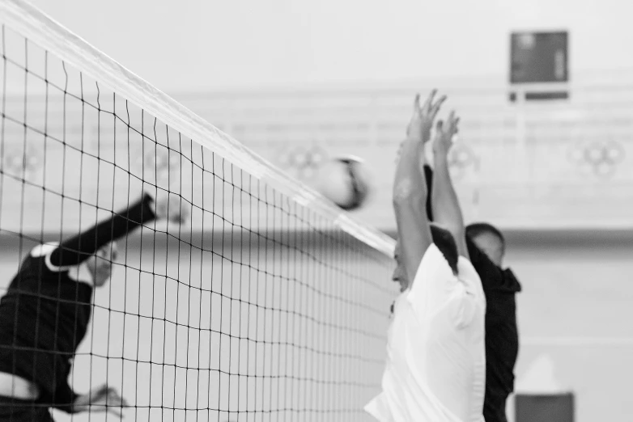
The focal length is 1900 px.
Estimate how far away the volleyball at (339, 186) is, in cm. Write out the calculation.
Opposite edges: (346, 155), (346, 210)
Physical size ≈ 28.0 cm
Size in pixels = 210 - 155 = 55 px
Depth = focal length × physical size / size in pixels = 1900 × 28.0 / 55 = 967.3 cm
